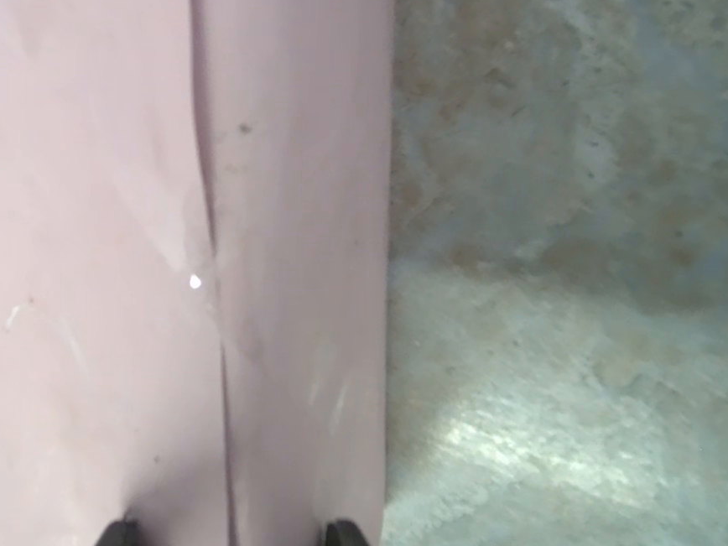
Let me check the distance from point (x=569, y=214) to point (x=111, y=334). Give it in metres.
about 0.097 m
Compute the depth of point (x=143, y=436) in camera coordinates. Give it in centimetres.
about 8.4 cm
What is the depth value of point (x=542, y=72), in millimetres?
about 124 mm
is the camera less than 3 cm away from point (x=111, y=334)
no
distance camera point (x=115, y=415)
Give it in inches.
about 3.3 in
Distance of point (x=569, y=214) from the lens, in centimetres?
about 13.1 cm
